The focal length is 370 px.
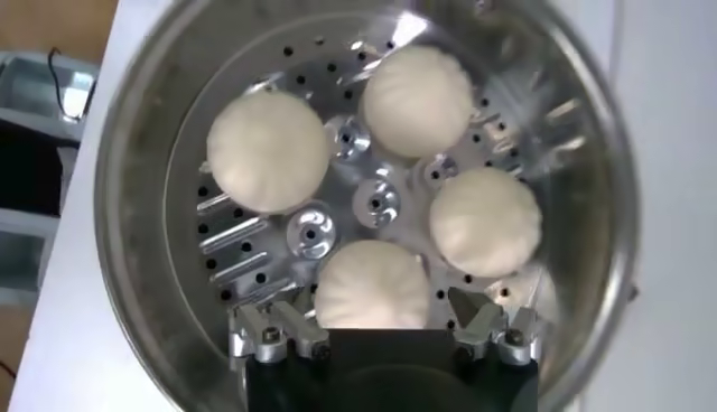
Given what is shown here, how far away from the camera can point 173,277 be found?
219 millimetres

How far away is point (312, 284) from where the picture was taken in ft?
0.814

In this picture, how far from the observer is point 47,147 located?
0.761 m

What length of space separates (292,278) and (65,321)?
26.7 cm

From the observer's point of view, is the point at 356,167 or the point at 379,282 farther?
the point at 356,167

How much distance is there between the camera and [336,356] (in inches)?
5.79

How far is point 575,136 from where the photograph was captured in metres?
0.243

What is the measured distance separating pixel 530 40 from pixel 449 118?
73 millimetres

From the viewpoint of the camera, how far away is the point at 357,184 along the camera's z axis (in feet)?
0.848

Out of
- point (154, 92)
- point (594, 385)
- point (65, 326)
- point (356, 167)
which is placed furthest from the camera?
point (594, 385)

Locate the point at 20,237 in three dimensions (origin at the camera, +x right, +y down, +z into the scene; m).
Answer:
(-0.751, 0.066, 0.799)

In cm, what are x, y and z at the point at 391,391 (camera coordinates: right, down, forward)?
(1.0, 6.3, 12.5)

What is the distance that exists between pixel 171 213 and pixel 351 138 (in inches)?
5.01

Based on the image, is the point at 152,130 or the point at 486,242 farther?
the point at 486,242

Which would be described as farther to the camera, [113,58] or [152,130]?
[113,58]

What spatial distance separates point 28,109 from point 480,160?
1.012m

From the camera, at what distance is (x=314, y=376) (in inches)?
5.29

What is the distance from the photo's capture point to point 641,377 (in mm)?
406

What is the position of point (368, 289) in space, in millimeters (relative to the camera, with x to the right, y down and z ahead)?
(3, 47, 212)

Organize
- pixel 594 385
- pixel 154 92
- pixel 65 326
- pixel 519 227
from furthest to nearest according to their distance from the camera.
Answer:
pixel 594 385, pixel 65 326, pixel 519 227, pixel 154 92

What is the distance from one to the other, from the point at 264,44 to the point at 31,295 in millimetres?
914

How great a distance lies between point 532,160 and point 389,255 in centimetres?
13.8

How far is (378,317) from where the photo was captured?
0.207 m
